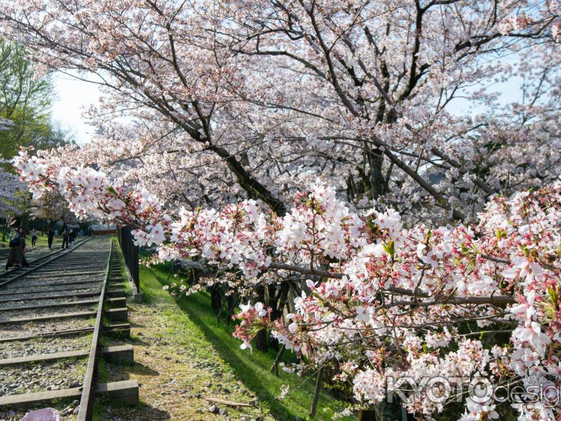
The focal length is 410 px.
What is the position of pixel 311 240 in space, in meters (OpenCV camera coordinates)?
(0.22, 0.21, 2.88)

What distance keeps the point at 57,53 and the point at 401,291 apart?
9819 mm

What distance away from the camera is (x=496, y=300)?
7.89 feet

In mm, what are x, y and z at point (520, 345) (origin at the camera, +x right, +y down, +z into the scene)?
(1371, 772, 2346)

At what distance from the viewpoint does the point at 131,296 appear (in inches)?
437

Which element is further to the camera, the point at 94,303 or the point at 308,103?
the point at 308,103

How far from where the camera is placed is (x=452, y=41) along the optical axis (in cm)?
761

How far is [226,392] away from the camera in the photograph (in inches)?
236

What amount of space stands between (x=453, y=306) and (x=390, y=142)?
397cm

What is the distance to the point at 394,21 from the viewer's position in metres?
8.71

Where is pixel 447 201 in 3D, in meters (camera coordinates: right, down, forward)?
(3.55, -0.20, 8.72)

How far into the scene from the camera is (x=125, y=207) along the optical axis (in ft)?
9.88

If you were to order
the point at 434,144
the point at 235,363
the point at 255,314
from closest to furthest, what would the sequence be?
the point at 255,314
the point at 434,144
the point at 235,363

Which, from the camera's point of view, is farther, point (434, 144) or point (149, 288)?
point (149, 288)

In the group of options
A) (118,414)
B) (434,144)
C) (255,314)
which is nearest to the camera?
(255,314)

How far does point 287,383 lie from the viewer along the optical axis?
9635mm

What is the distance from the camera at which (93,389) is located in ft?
15.1

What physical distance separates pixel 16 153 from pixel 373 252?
27.3m

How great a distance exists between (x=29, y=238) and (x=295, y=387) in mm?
41670

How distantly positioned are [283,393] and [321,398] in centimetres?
385

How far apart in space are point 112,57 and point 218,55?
85.4 inches

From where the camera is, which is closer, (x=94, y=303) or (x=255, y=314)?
(x=255, y=314)

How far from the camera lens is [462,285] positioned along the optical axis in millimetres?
2502
